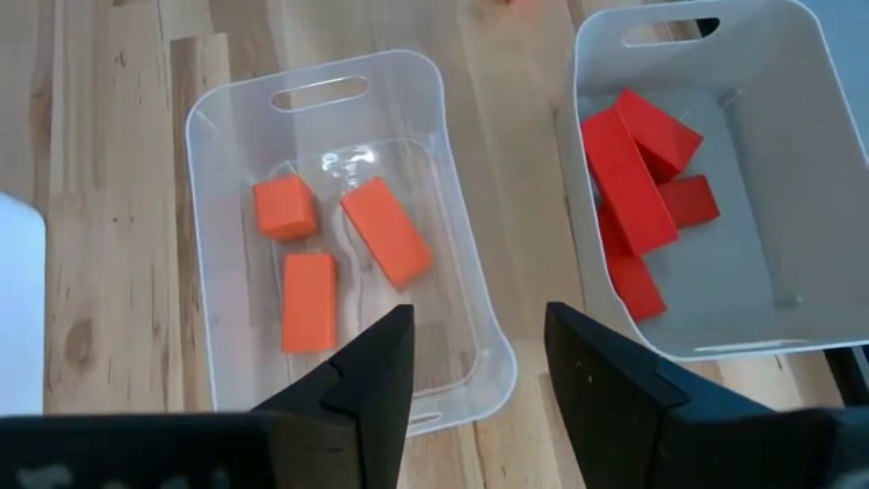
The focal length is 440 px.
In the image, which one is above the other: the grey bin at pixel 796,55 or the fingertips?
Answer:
The grey bin at pixel 796,55.
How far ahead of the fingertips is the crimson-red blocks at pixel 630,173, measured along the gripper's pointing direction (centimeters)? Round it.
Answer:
17 cm.
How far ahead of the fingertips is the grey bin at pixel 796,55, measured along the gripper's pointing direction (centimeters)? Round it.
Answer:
19 cm.
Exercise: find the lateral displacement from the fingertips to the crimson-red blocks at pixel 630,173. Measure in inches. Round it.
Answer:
4 in to the right.
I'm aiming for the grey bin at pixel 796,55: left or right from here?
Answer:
Right.
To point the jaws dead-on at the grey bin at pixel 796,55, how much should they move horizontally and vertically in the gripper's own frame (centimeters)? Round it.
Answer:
20 cm to the right, 7 cm up.
